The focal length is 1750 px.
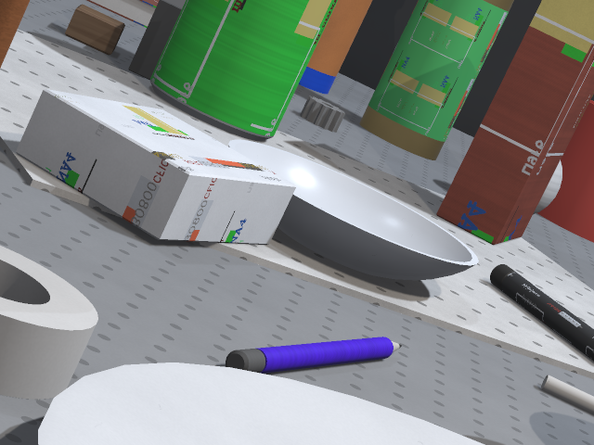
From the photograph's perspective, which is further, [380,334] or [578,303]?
[578,303]

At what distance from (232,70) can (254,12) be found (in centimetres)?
3.3

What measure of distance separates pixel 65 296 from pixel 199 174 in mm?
185

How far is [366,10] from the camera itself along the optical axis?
1.330 m

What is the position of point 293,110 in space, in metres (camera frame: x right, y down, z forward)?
(-0.002, -0.074, 1.160)

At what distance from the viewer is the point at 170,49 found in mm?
934

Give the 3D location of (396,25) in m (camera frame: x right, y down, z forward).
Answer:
(0.088, -0.173, 1.540)

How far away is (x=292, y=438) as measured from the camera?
44.5 centimetres

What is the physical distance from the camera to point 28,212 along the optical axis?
58.9cm

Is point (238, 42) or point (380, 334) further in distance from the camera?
point (238, 42)

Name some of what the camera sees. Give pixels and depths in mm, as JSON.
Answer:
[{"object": "pen", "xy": [311, 354], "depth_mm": 554}, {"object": "box", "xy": [154, 170], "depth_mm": 625}]

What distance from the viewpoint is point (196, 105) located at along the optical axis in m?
0.920

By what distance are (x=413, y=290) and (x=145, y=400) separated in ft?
1.146

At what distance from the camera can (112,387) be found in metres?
0.403

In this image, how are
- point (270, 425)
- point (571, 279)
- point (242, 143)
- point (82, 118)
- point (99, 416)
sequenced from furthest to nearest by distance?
point (571, 279), point (242, 143), point (82, 118), point (270, 425), point (99, 416)

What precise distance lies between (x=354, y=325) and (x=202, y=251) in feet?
0.205

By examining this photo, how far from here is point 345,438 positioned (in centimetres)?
46.2

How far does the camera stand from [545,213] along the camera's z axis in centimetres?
122.6
